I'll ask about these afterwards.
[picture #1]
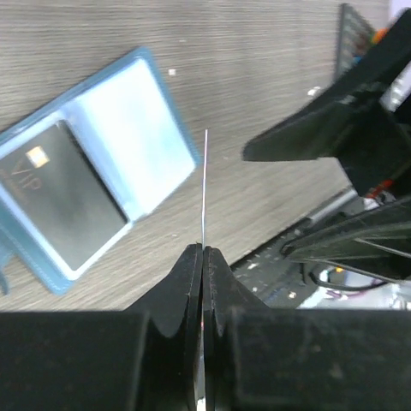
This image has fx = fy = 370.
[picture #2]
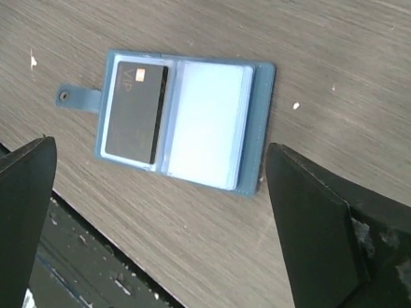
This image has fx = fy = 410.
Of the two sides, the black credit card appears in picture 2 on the left.
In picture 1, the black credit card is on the left.
